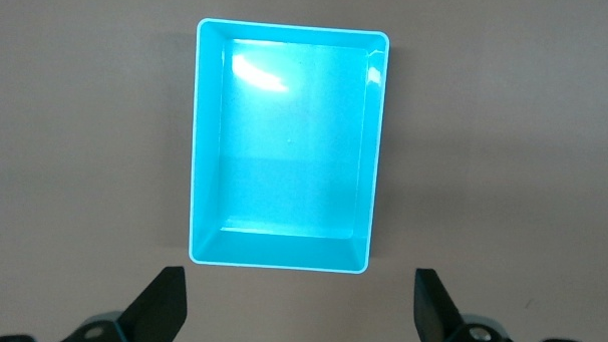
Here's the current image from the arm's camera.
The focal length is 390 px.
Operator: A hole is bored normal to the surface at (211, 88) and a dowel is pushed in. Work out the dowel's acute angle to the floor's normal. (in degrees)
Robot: Roughly 86 degrees
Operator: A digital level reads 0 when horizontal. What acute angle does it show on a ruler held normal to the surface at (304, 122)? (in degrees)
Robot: Roughly 90 degrees
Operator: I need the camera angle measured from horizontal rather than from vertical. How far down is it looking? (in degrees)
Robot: Roughly 78 degrees
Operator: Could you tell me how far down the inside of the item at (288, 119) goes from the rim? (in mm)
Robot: Roughly 96 mm
